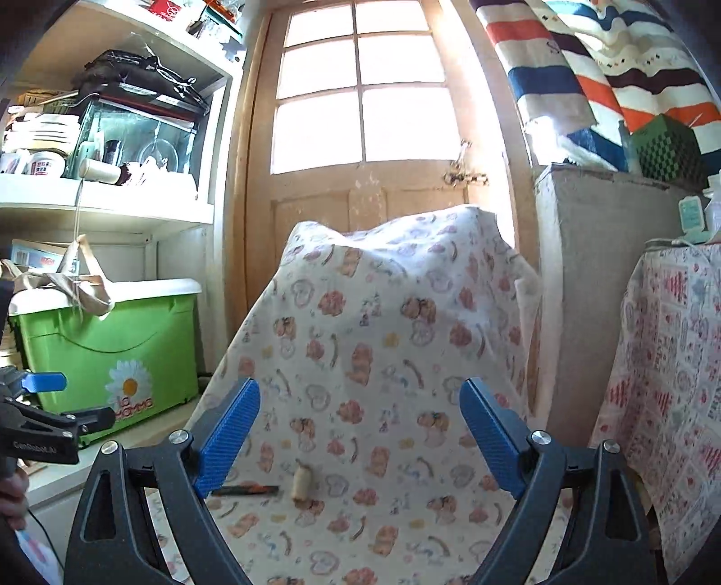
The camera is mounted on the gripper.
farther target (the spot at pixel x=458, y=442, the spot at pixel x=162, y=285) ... The spot at pixel x=162, y=285.
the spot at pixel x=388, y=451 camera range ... 30.7 cm.
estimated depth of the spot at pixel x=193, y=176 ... 56.1 cm.
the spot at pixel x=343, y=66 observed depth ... 64.8 cm.
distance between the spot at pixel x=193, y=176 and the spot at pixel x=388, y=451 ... 73.1 cm.
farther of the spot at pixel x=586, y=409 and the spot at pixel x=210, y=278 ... The spot at pixel x=210, y=278.
